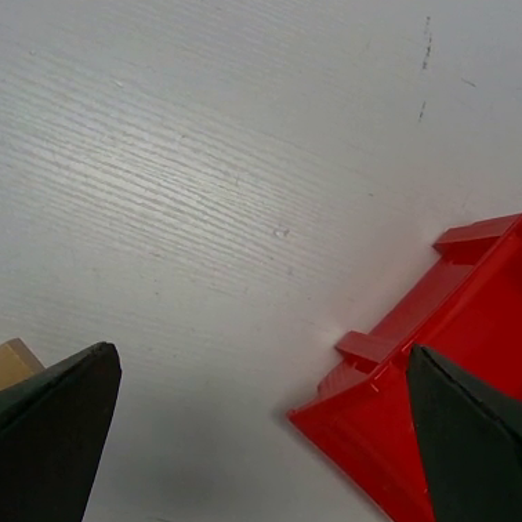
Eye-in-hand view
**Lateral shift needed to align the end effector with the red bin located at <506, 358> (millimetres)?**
149 millimetres to the right

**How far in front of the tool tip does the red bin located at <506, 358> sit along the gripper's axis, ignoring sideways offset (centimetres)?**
10.9 centimetres

